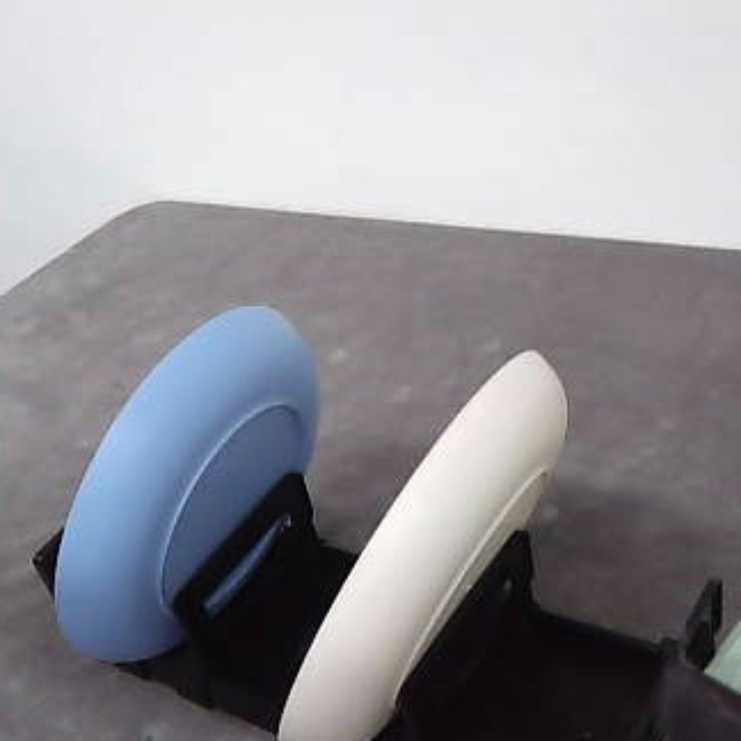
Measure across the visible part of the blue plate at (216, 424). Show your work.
Real size ≈ 18.6 cm
Edge pixels: (67, 637), (294, 328)
Size in pixels = √((294 - 67)² + (637 - 328)²) = 383 px
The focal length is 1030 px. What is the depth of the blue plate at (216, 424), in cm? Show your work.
Depth = focal length × real size / size in pixels = 1030 × 18.6 / 383 = 50.0 cm
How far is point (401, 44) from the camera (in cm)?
82.2
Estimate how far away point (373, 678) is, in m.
0.37
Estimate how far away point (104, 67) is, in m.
1.05
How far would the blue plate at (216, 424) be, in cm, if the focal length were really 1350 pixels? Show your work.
Depth = focal length × real size / size in pixels = 1350 × 18.6 / 383 = 65.6 cm
